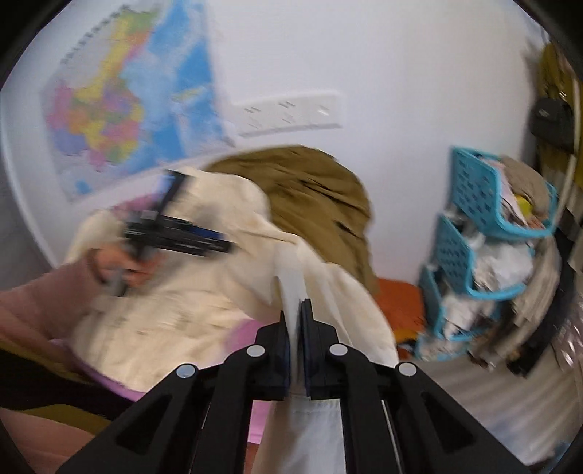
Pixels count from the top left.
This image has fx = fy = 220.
viewer distance to the surface at [347, 242] = 44.1 centimeters
the surface at [137, 192]–the surface at [347, 242] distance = 69.2 centimeters
the surface at [347, 182] / the surface at [419, 170] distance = 25.1 centimeters
the surface at [261, 181] range from camera = 49.3 centimeters
depth to the surface at [416, 107] = 43.6 centimeters
